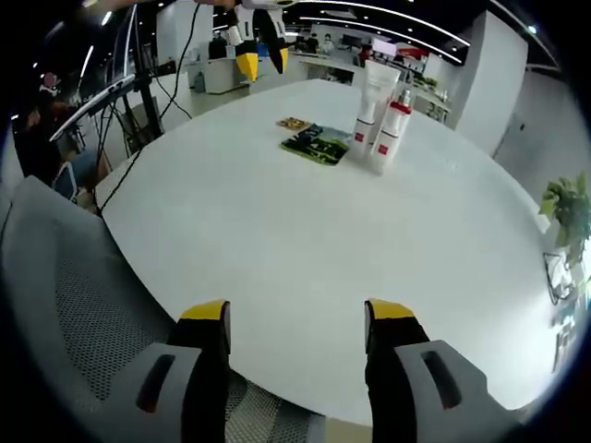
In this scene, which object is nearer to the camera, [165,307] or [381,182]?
[165,307]

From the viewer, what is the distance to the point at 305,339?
0.500 feet

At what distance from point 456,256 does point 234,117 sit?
560 mm

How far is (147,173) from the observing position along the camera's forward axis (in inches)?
11.21

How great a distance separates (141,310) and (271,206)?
209mm

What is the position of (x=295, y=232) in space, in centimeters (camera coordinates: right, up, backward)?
(-0.2, -1.7, -22.9)

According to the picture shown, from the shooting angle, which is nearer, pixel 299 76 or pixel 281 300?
pixel 281 300

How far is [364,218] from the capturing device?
252 mm

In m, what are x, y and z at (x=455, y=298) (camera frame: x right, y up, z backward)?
(0.208, -0.107, -0.176)

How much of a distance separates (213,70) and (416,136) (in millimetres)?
3525

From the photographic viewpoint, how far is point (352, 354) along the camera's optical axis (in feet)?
0.47

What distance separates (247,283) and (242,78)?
3.88 m

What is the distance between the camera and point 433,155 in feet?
1.38

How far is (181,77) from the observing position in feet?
4.09

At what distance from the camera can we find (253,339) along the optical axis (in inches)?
5.84

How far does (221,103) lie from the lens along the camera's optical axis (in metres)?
2.44

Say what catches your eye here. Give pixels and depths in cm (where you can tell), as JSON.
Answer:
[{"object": "green sachet", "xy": [319, 145], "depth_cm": 36.1}, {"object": "red-capped bottle", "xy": [391, 126], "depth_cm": 26.2}, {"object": "tube", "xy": [376, 88], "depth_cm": 24.8}, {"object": "grey mesh chair", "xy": [65, 305]}, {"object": "gold sachet", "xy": [294, 123], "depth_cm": 42.8}]

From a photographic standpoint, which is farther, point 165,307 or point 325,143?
point 325,143
